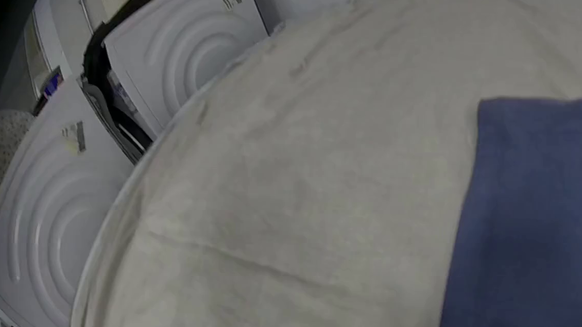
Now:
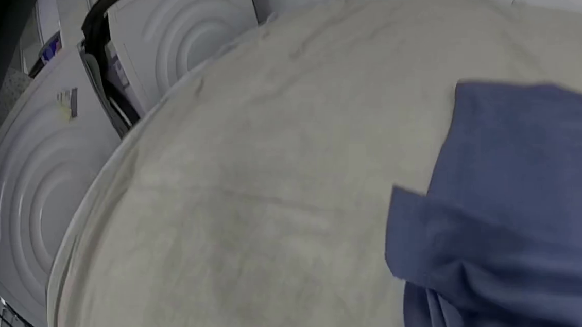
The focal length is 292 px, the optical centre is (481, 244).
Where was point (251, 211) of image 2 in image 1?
[247, 282]
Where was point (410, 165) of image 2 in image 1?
[427, 227]
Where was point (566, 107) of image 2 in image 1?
out of view
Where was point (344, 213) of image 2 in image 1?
[350, 296]
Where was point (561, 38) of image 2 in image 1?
out of view
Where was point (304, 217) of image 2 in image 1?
[304, 298]
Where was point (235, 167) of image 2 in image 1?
[230, 220]
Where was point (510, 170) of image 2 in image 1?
[555, 231]
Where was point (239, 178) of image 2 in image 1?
[234, 236]
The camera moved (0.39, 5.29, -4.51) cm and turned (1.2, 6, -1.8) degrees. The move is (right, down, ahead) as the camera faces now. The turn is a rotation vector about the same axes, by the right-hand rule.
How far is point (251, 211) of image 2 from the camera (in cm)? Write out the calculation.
Same point in image 1: (247, 282)
Lens distortion: too large to triangulate
Estimated depth: about 19.3 cm
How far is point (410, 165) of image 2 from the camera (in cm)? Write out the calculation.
Same point in image 1: (427, 227)
Lens distortion: small
Corrected for the turn = (427, 227) rotated by (-1.2, -6, 1.8) degrees = (395, 231)
Disparity in y = 231 - 165 = 66 px
Pixels from centre = 231 - 244 = -13 px
Depth = (focal length * move down - pixels from centre * move ahead) / disparity = (292 * 5.29 - (-13) * (-4.51)) / 66 = (1544.68 - 58.63) / 66 = 1486.05 / 66 = 22.5 cm
